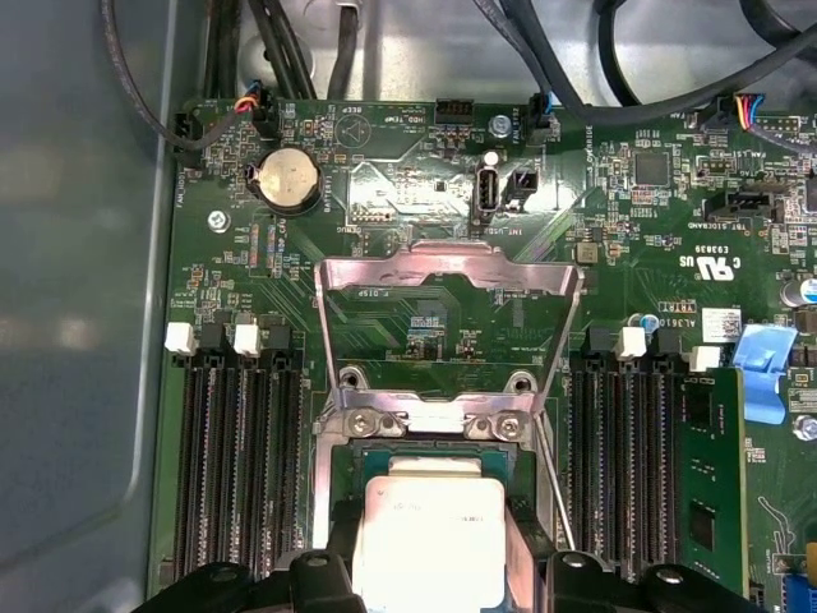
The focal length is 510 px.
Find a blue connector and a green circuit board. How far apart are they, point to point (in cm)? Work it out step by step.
Blue connector: pixel (764, 348), depth ≈ 15.9 cm
Green circuit board: pixel (617, 207), depth ≈ 17.0 cm
Offset in the image plane ≈ 6.3 cm
Depth offset = 17.0 - 15.9 = 1.1 cm
Straight-line distance = √(offset in the image plane² + depth offset²) = √(6.3² + 1.1²) = 6.4 cm
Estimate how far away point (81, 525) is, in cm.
13.1
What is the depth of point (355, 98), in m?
0.190
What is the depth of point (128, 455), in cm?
15.2
